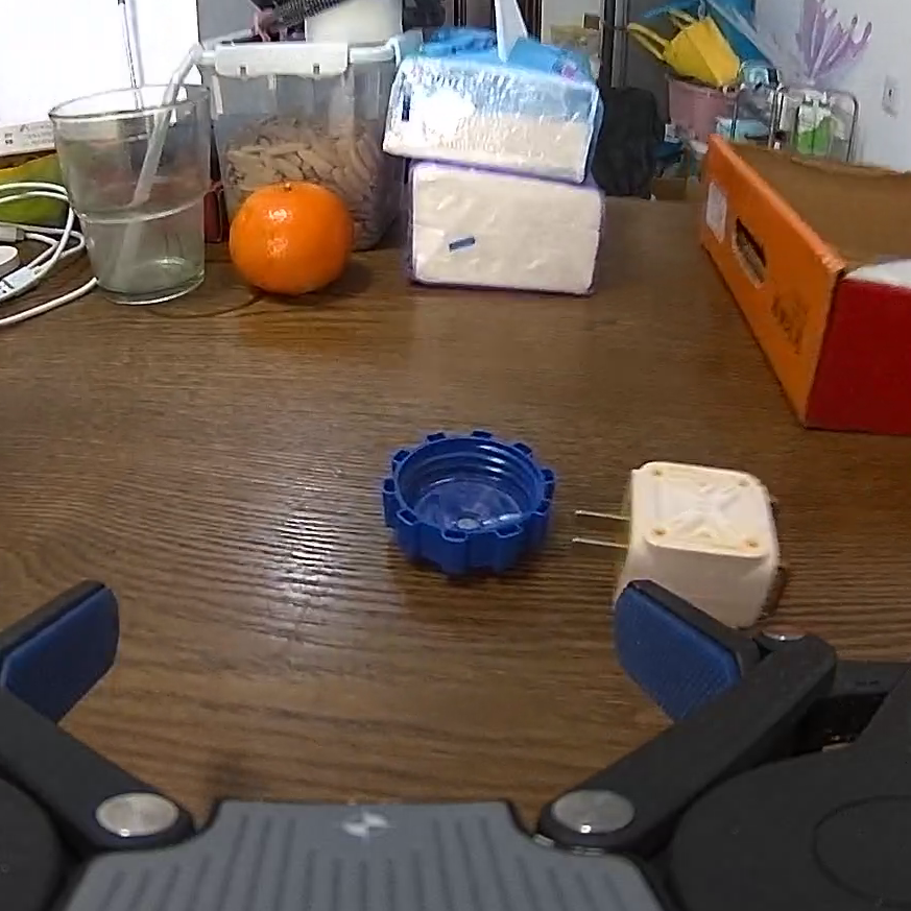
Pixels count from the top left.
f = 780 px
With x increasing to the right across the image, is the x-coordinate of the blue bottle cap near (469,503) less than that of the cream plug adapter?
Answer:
yes
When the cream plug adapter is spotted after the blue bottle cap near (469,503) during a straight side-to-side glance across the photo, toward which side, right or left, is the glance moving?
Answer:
right
